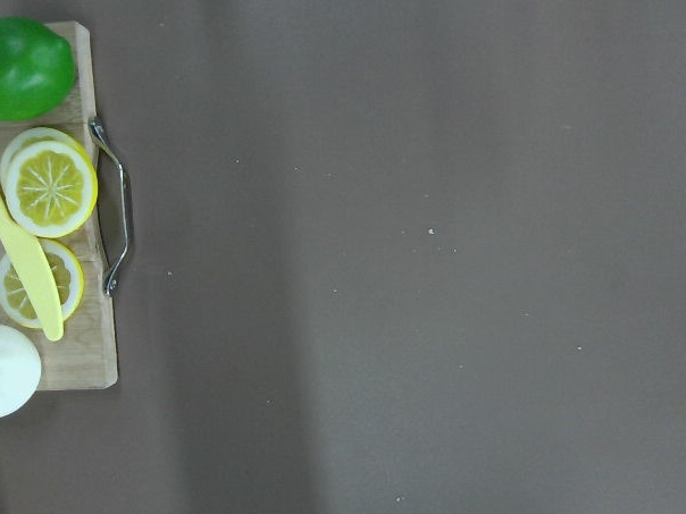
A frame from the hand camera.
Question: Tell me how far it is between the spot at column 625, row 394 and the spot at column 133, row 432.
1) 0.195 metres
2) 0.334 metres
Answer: 2

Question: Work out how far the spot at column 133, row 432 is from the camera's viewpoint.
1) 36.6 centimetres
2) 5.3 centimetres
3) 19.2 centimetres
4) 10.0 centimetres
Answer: 1

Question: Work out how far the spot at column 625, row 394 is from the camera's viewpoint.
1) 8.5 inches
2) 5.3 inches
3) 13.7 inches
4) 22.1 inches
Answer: 3

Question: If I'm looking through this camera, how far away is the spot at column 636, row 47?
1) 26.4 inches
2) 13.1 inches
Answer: 2

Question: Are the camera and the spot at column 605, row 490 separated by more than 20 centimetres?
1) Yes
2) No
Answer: 1

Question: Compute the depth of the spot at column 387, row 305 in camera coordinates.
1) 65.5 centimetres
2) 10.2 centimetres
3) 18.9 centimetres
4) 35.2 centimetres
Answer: 4

